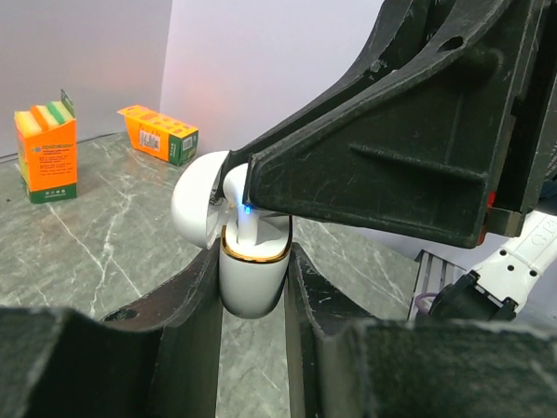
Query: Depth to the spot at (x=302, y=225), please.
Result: Approx. 72.2 centimeters
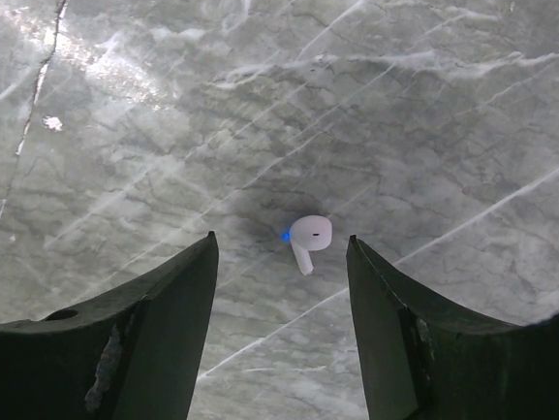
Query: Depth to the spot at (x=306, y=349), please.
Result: Approx. 20.8 centimeters
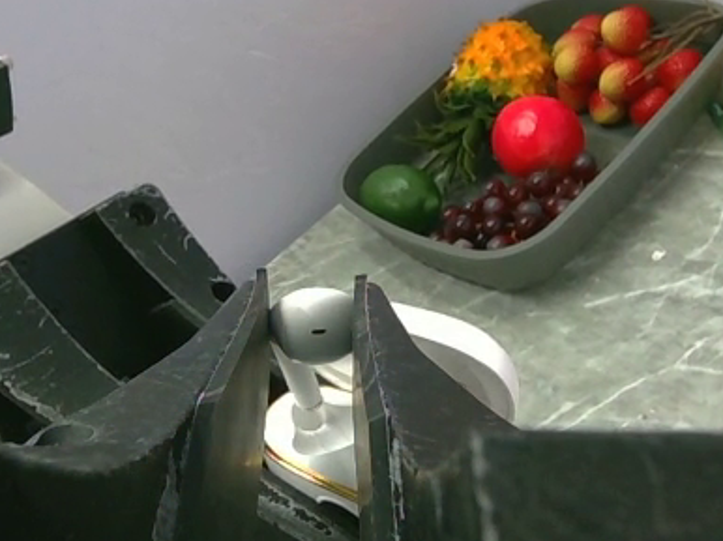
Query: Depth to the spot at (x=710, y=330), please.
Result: Approx. 50.8 centimeters
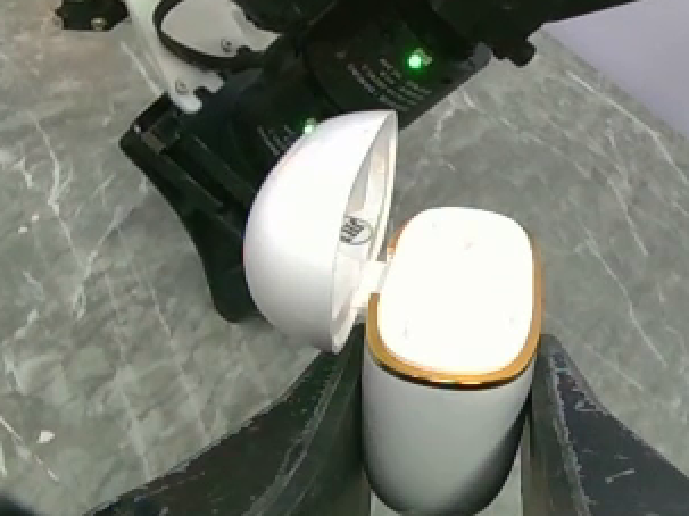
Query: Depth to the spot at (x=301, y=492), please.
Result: Approx. 8.4 centimeters
